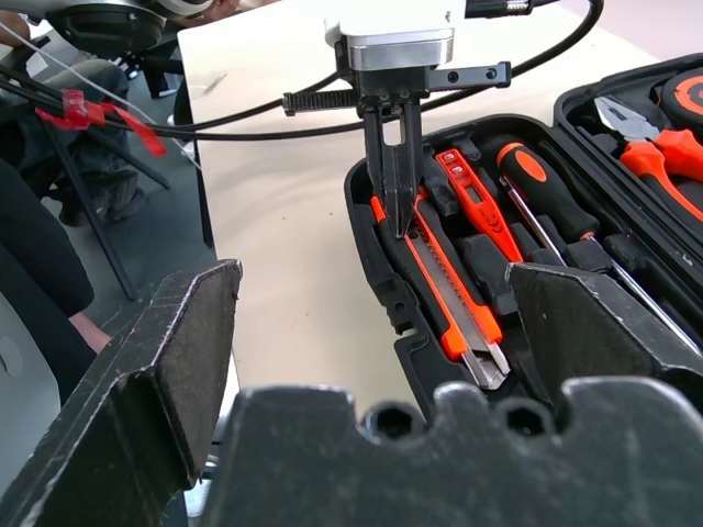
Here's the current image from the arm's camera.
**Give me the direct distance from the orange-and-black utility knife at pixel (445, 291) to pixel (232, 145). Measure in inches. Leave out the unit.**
9.7

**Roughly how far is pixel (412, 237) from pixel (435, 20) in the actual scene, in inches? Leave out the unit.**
4.4

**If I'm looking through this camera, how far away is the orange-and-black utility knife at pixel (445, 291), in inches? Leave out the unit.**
8.9

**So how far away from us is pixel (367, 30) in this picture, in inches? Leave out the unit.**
7.4

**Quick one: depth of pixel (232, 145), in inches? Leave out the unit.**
15.0

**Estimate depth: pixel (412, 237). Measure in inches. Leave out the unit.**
9.9

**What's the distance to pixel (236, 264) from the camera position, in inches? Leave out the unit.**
4.0

